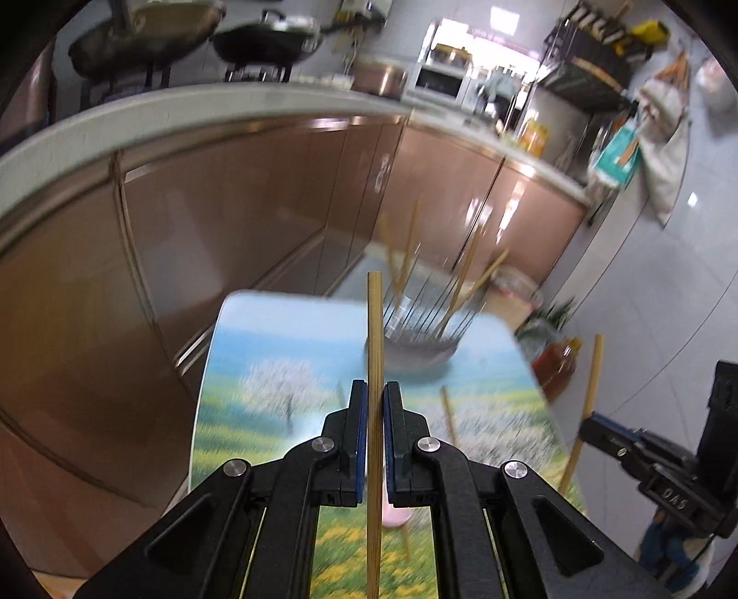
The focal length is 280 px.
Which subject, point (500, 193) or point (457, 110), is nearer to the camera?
point (500, 193)

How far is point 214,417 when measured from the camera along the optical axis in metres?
0.300

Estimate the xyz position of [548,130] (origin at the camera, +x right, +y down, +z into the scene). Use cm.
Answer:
(98.5, -103.7, 113.0)

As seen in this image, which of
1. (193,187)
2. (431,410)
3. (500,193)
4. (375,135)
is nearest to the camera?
(193,187)

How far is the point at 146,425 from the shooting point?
12.81 inches

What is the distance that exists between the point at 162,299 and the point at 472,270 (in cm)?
128.8

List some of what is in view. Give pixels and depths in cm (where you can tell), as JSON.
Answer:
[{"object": "table", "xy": [258, 350], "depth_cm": 39.2}, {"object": "wire holder", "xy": [415, 341]}]

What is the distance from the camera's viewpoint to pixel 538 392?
1.565ft

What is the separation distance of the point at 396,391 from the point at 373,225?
130.8 centimetres

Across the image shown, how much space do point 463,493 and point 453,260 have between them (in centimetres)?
135.3

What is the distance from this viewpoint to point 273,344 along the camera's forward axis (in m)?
0.408

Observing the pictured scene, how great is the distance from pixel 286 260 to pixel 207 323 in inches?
10.27

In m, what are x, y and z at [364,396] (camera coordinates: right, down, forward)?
(-0.004, 0.033, 0.109)

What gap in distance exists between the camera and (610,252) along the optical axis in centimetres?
83.6

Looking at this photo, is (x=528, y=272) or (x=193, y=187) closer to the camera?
(x=193, y=187)

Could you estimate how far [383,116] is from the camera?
0.744 meters

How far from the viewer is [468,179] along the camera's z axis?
106.8cm

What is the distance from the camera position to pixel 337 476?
0.072 m
